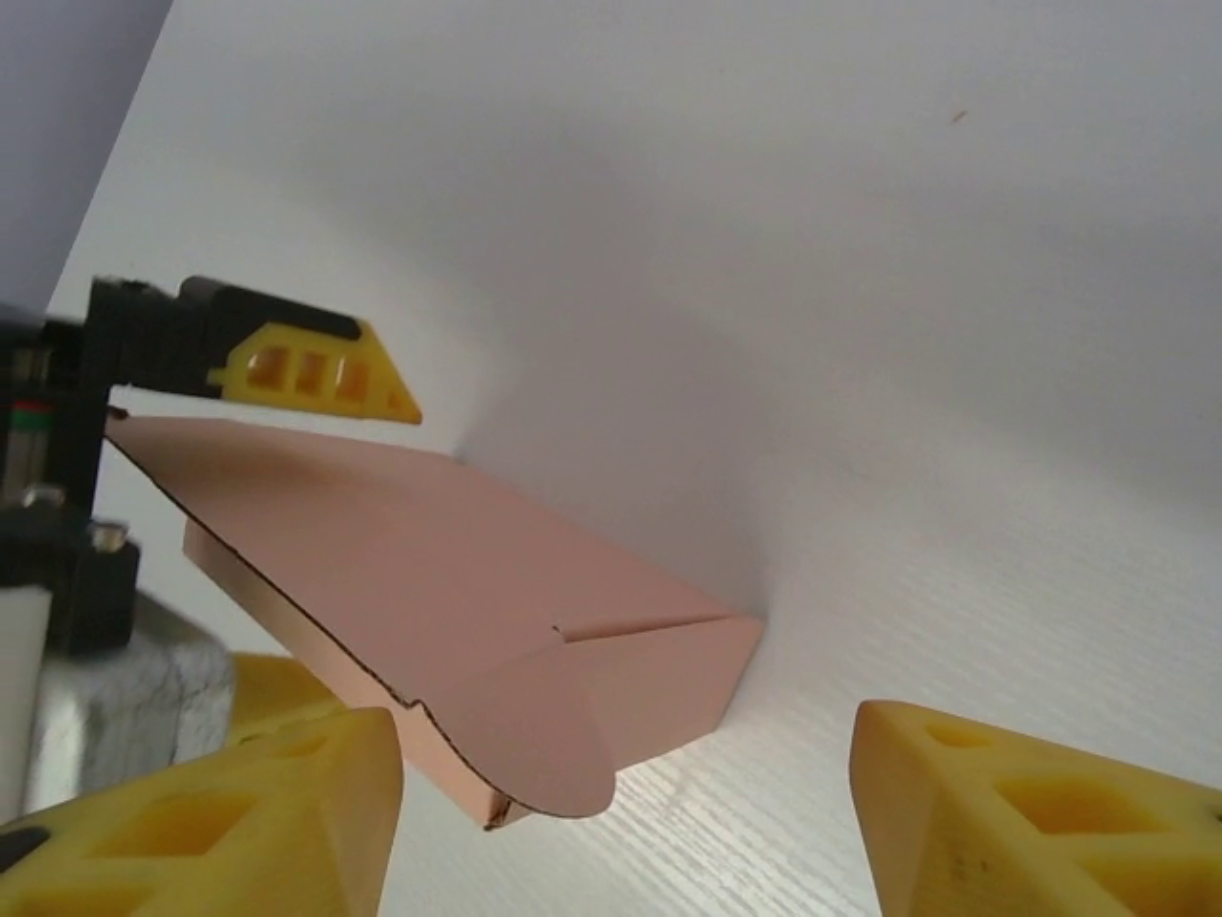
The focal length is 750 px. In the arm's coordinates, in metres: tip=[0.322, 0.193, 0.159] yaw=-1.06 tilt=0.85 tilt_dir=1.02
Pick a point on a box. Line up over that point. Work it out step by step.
Box: pixel (440, 554)
Spot straight below the gripper: (865, 690)
Gap right in the image ≈ -0.082 m
Gap up in the image ≈ 0.036 m
Image right, in the arm's axes = (cos(yaw), sin(yaw)) = (cos(-1.06), sin(-1.06)) = (0.489, -0.872)
Image up, in the arm's axes = (-sin(yaw), cos(yaw)) = (0.872, 0.489)
Move = gap right × image right + gap up × image up = -0.082 × (0.489, -0.872) + 0.036 × (0.872, 0.489) = (-0.009, 0.089) m
New position = tip + move = (0.322, 0.193) + (-0.009, 0.089) = (0.313, 0.282) m
Length of the move = √((-0.009)² + 0.089²) = 0.089 m
Lined up to begin with (within 0.02 m)? 0.089 ≥ 0.02, so no
